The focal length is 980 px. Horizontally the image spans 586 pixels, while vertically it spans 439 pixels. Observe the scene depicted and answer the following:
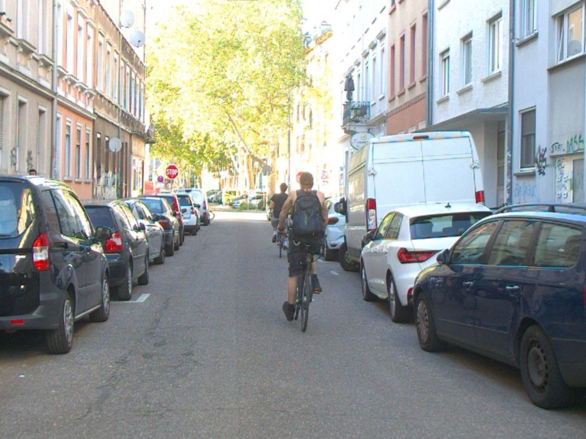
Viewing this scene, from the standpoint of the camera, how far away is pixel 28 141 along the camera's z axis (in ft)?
88.2

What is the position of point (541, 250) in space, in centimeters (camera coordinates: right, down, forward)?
(200, 24, 796)

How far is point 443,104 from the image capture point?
1141 inches

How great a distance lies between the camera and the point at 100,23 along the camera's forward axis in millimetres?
40594

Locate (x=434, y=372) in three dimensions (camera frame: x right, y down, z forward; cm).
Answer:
(127, 131, 888)

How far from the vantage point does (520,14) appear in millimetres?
21221

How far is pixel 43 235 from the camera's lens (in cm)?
912

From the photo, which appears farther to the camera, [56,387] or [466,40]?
[466,40]

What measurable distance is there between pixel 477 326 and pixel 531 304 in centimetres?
109

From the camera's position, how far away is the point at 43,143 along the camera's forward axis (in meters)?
29.4

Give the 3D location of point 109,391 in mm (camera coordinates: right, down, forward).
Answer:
(-1449, 1289, 7694)

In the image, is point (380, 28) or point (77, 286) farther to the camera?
point (380, 28)

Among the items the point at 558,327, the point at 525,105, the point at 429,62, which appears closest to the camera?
the point at 558,327

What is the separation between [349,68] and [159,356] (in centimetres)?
4424

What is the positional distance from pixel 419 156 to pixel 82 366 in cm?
900

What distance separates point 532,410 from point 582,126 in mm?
10946

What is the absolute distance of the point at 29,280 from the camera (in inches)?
353

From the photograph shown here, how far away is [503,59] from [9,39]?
39.4ft

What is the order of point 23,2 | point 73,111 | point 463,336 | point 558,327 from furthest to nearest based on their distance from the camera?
point 73,111 → point 23,2 → point 463,336 → point 558,327

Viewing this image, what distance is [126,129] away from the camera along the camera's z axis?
4962cm

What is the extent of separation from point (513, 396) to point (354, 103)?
1738 inches

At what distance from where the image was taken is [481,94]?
24556mm

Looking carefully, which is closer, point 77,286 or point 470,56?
point 77,286
